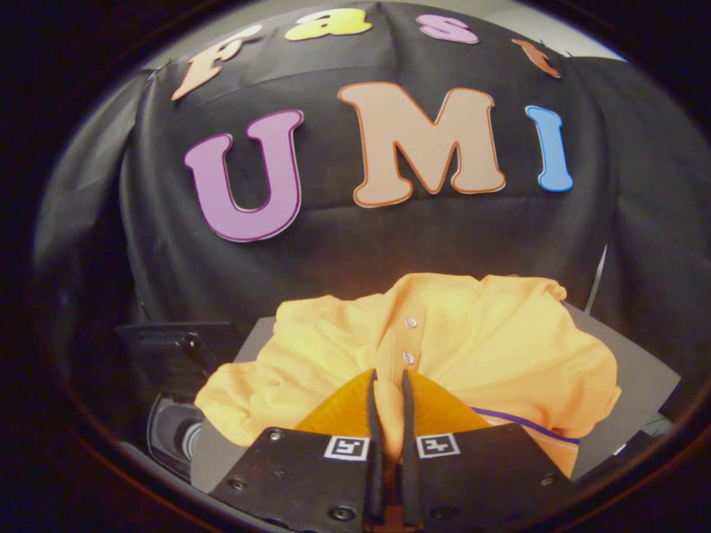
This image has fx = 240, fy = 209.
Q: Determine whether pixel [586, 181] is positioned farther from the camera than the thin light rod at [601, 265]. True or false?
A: False
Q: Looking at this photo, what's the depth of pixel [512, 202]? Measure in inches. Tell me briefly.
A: Roughly 17.7 inches from the viewpoint.
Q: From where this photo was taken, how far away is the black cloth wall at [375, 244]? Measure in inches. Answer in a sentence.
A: I'd say 19.6 inches.
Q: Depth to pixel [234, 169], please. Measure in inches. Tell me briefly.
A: Depth: 17.4 inches.
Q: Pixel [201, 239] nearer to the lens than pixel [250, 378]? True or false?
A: False
